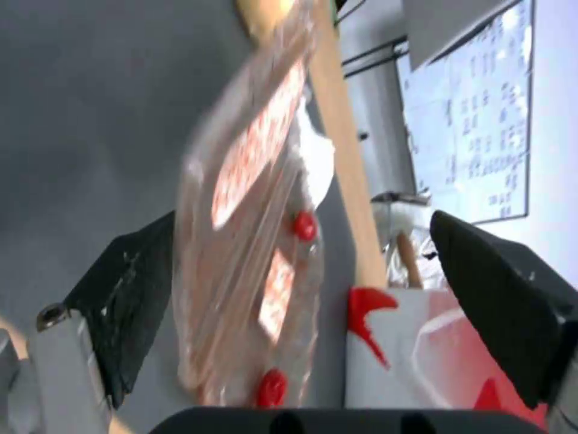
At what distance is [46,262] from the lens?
0.12m

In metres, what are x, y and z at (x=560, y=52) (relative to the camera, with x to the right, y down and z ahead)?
(2.083, -0.952, 2.214)

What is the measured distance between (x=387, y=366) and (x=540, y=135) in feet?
9.93

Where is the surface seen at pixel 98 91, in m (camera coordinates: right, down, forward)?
(-0.094, -0.047, 0.143)

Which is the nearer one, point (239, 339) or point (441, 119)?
point (239, 339)

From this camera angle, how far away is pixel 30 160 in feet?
0.38

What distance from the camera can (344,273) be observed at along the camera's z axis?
50.2 cm

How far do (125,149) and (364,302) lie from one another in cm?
40.9

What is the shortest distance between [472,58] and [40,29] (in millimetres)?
2949

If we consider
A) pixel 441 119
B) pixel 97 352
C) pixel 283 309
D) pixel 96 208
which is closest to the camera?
pixel 97 352

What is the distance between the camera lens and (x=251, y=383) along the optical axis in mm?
206

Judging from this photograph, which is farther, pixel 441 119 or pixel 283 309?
pixel 441 119

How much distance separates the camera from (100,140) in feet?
0.46

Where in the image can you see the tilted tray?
[241,241]

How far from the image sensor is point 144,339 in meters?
0.09

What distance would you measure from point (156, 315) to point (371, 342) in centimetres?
38.6

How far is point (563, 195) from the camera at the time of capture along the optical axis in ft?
8.76

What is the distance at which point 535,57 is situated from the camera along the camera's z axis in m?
2.27
